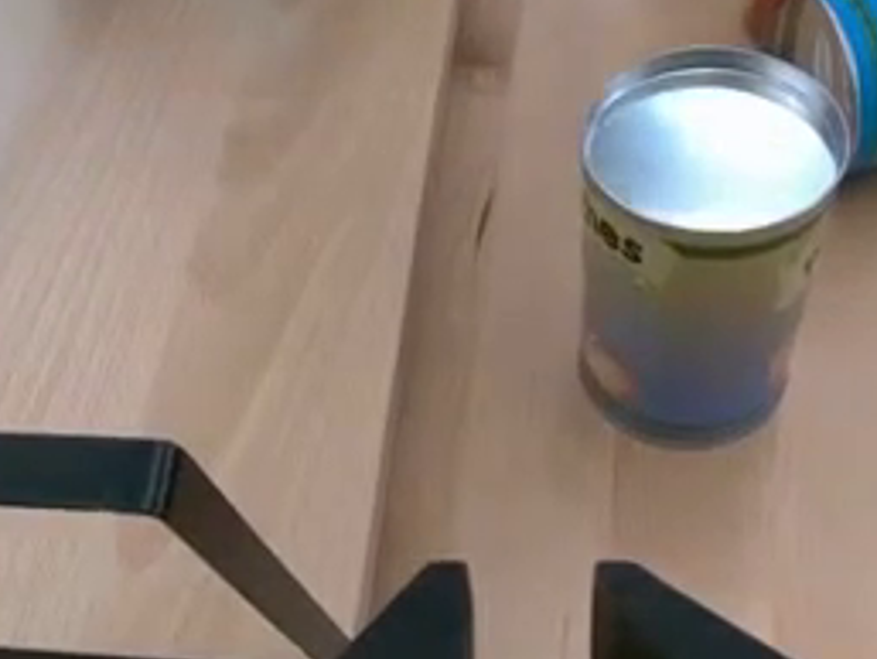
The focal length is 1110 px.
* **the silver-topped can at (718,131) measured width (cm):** 6.1
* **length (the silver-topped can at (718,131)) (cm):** 11.4
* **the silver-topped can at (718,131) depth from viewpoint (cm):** 28.6
